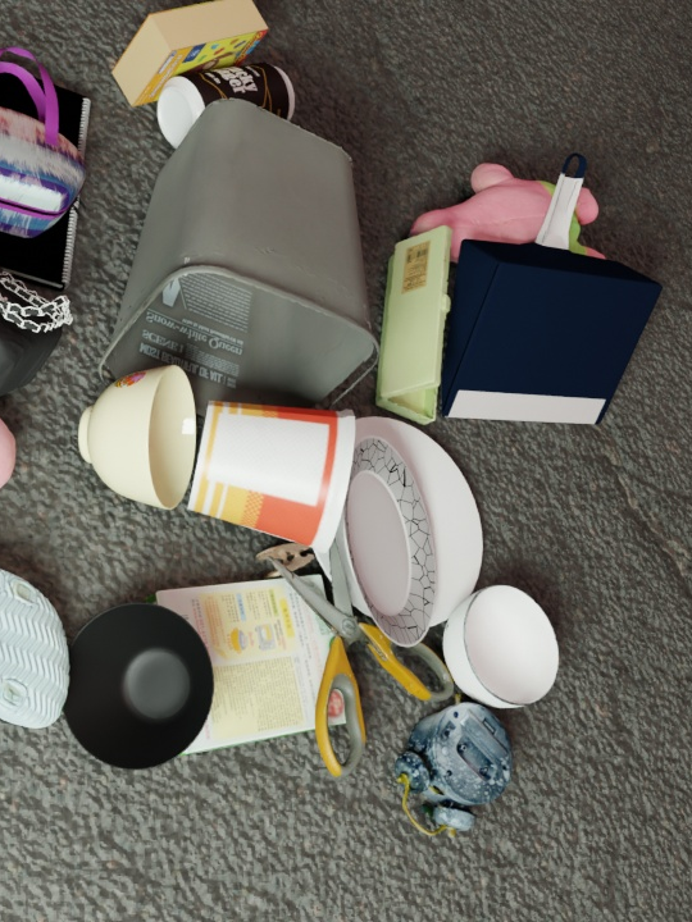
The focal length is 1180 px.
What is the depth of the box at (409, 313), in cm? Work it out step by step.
Edges: (425, 231), (404, 418)
Actual size ≈ 19.3 cm
Size in pixels = √((425 − 404)² + (418 − 231)²) = 188 px
Distance = focal length × actual size ÷ size in pixels = 1180 × 19.3 ÷ 188 = 121.1 cm
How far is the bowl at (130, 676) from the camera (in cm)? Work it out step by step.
Edges: (138, 603), (138, 769)
Actual size ≈ 12.8 cm
Size in pixels = 769 − 603 = 166 px
Distance = focal length × actual size ÷ size in pixels = 1180 × 12.8 ÷ 166 = 91.0 cm
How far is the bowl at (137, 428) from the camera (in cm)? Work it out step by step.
Edges: (166, 365), (166, 510)
Actual size ≈ 11.9 cm
Size in pixels = 510 − 365 = 145 px
Distance = focal length × actual size ÷ size in pixels = 1180 × 11.9 ÷ 145 = 96.8 cm
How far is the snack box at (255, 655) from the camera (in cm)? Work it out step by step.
Edges: (156, 594), (313, 728)
Actual size ≈ 17.4 cm
Size in pixels = √((313 − 156)² + (728 − 594)²) = 206 px
Distance = focal length × actual size ÷ size in pixels = 1180 × 17.4 ÷ 206 = 99.7 cm
